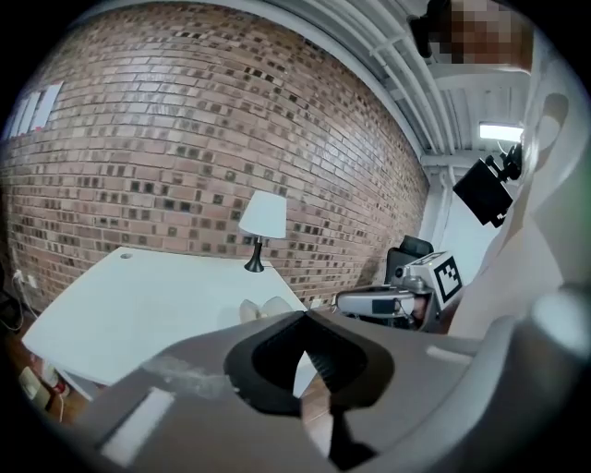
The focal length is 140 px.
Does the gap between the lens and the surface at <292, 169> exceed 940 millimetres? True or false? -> False.
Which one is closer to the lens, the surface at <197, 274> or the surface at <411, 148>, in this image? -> surface at <197, 274>
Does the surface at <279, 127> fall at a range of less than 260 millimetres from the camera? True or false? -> False.
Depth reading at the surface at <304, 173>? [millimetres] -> 752
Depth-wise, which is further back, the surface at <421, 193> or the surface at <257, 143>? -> surface at <421, 193>
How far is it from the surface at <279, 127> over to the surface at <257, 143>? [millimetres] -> 154
